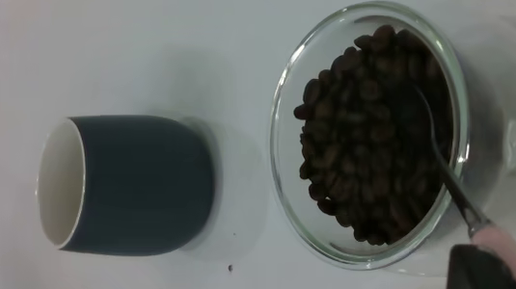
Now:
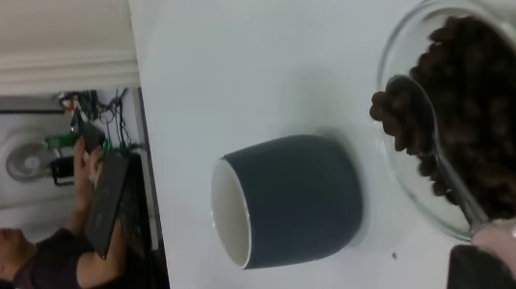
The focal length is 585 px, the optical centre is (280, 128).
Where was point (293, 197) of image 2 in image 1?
[141, 182]
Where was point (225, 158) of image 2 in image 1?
[72, 119]
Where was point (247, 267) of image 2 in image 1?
[65, 248]
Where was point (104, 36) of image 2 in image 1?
out of view
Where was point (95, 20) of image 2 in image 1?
out of view
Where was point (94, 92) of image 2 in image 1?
out of view
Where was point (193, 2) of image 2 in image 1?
out of view
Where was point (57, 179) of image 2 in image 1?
out of view
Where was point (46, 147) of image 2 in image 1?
out of view
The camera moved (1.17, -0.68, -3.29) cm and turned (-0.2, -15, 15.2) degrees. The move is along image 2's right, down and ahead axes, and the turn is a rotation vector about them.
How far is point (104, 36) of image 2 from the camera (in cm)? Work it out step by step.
In image 1: out of view, so can't triangulate
Depth ≈ 97.8 cm
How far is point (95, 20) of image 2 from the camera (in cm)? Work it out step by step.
In image 1: out of view, so can't triangulate
Depth ≈ 97.1 cm
